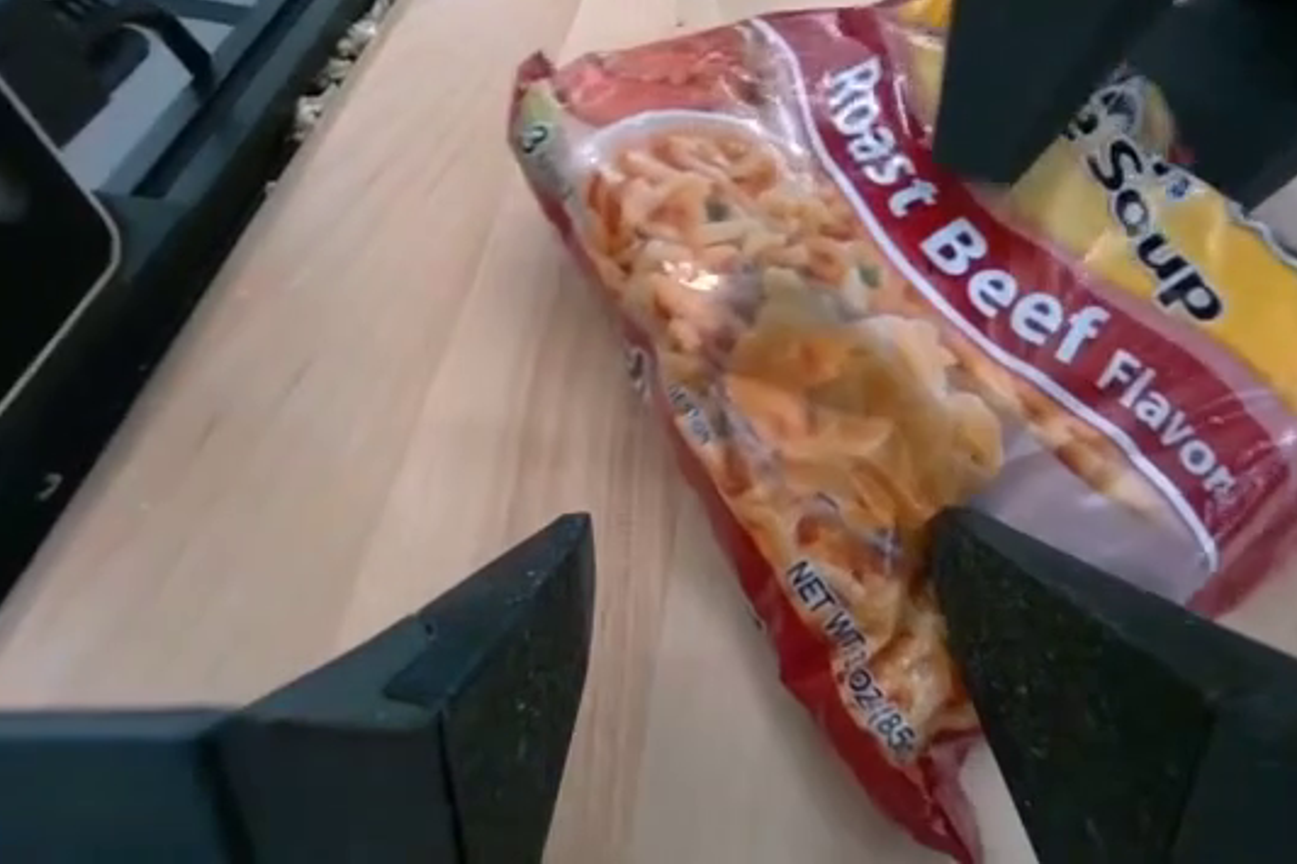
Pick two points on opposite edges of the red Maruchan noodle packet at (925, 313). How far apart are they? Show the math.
Real size ~ 8.8 cm
Endpoints: (704, 498), (1167, 114)
Apparent size = sqrt((1167 - 704)**2 + (498 - 114)**2) = 602 px
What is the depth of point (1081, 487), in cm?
9.8
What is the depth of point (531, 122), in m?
0.12
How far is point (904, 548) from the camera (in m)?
0.10
